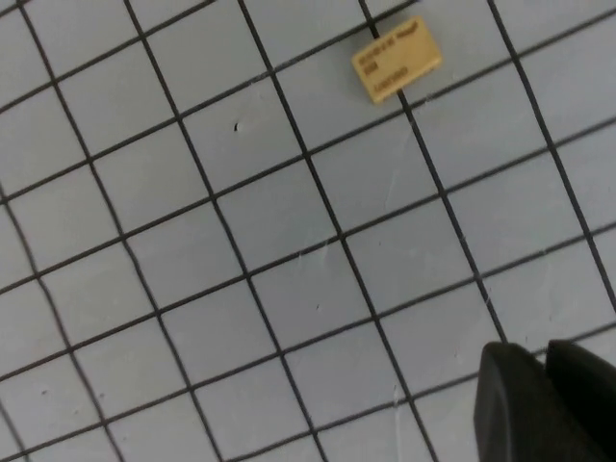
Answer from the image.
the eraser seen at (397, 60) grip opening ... 25 millimeters
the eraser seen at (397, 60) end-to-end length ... 36 millimeters
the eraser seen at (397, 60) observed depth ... 265 millimeters
